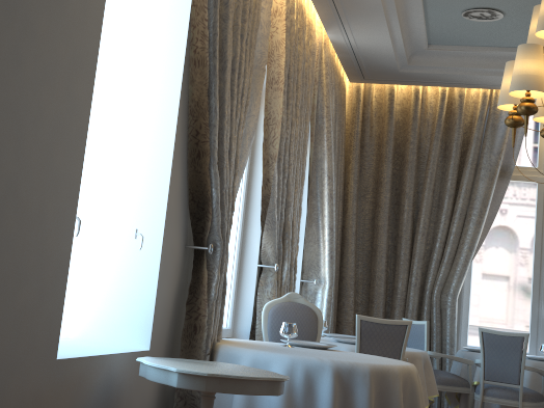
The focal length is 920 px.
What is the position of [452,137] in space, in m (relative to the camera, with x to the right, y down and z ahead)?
(2.28, -0.85, 11.85)

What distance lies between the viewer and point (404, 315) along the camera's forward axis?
38.2 feet

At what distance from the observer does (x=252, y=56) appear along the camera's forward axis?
7.11 m

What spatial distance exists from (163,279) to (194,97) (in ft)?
3.92

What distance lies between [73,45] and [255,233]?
179 inches

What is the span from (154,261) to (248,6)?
2.10 m

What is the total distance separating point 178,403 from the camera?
5.92 m

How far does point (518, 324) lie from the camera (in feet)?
59.2

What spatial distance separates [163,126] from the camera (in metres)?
5.83

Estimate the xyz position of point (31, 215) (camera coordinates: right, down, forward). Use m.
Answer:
(-1.04, 0.05, 3.94)

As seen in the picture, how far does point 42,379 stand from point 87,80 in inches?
55.8

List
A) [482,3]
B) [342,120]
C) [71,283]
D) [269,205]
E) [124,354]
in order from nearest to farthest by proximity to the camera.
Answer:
[124,354] → [71,283] → [269,205] → [482,3] → [342,120]

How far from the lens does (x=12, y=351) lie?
3.89m

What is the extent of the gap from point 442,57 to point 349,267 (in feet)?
9.35

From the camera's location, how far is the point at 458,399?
33.6 ft

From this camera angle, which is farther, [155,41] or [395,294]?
[395,294]

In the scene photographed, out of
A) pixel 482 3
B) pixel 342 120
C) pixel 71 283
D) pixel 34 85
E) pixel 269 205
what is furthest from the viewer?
pixel 342 120

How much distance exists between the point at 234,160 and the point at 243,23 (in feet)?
3.32

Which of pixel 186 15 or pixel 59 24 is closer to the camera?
pixel 59 24

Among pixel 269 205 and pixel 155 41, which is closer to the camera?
pixel 155 41

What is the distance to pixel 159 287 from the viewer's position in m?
5.75

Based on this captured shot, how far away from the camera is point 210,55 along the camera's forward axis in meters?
5.96

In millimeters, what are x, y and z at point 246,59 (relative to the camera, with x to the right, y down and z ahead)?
(-188, -1070, 6776)
